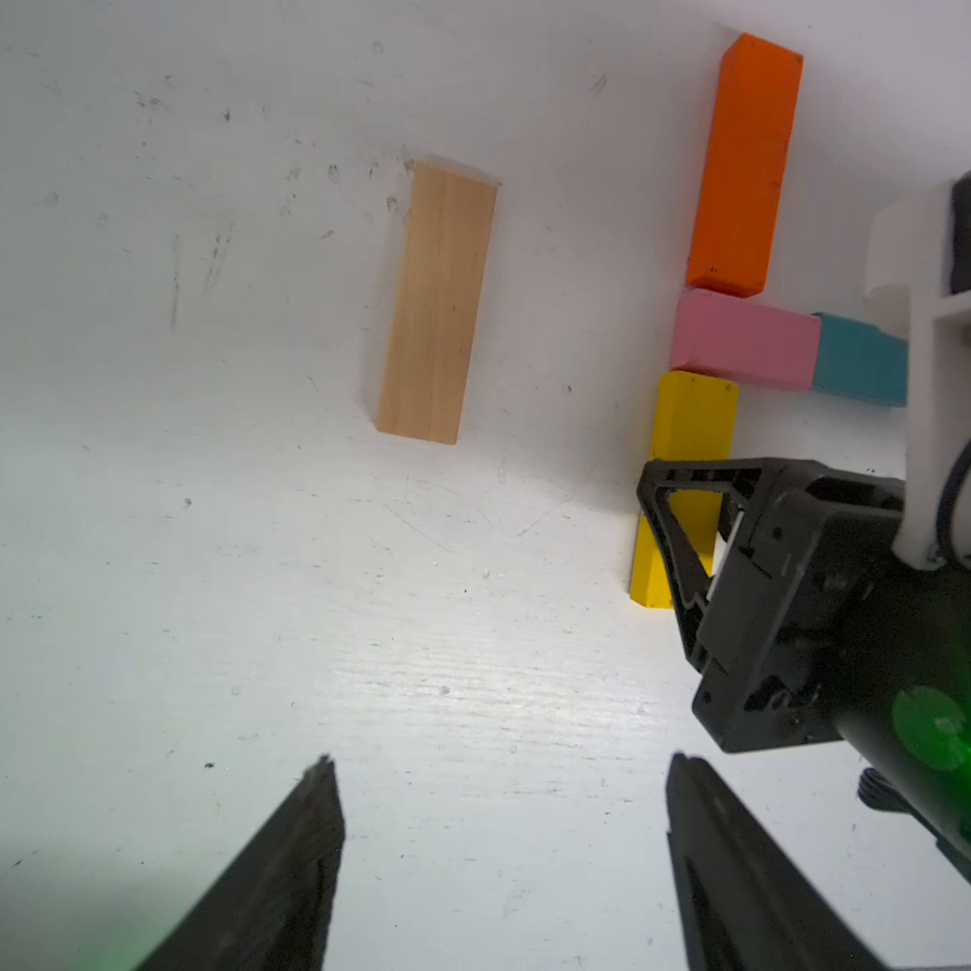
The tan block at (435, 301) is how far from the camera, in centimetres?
19.3 cm
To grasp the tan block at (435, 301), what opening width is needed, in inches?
1.1 in
